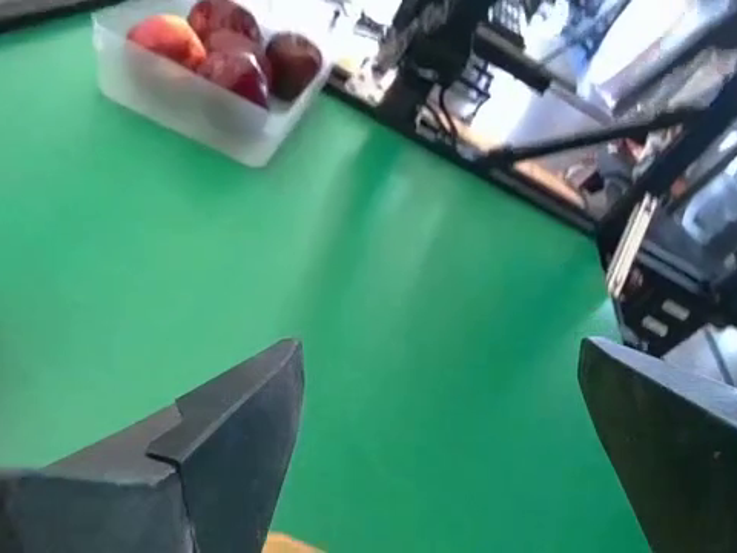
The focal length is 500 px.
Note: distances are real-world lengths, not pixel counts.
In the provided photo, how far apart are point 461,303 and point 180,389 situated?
28.3 centimetres

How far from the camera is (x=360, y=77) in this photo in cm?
73.4

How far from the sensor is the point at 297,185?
1.705 feet

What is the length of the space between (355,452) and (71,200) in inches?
11.07

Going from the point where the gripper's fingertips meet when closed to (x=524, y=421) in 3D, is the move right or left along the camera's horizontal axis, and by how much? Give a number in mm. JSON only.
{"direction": "right", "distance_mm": 119}

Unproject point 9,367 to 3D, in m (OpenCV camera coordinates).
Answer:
(-0.198, 0.051, 0.283)

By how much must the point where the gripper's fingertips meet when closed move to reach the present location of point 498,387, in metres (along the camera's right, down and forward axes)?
(0.100, 0.079, 0.329)

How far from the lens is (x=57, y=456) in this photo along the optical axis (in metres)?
0.263

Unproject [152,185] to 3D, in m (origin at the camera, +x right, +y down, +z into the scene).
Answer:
(-0.183, -0.078, 0.432)

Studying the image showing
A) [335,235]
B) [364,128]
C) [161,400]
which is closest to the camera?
[161,400]

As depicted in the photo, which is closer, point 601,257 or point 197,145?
point 197,145

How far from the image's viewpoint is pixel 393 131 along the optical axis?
709mm

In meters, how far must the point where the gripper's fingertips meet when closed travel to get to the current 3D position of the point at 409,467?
0.261

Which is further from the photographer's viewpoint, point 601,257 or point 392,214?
point 601,257

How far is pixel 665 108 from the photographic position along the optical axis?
643 millimetres

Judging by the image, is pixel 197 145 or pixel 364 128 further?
pixel 364 128

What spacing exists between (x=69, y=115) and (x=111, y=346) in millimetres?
248

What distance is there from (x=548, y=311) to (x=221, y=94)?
0.409 meters

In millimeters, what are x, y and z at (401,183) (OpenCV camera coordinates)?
(42, -115, 617)

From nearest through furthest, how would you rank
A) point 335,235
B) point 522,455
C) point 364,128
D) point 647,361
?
point 647,361
point 522,455
point 335,235
point 364,128

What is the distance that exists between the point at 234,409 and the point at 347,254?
406 mm

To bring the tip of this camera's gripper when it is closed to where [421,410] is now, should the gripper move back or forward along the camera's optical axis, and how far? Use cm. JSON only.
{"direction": "forward", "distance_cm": 27.5}

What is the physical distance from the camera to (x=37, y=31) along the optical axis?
1.691ft

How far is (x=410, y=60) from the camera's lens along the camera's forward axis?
26.21 inches

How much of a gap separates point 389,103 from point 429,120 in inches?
2.63

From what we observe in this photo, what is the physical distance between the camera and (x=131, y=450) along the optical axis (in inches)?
2.48

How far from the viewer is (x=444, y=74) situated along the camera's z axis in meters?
0.671
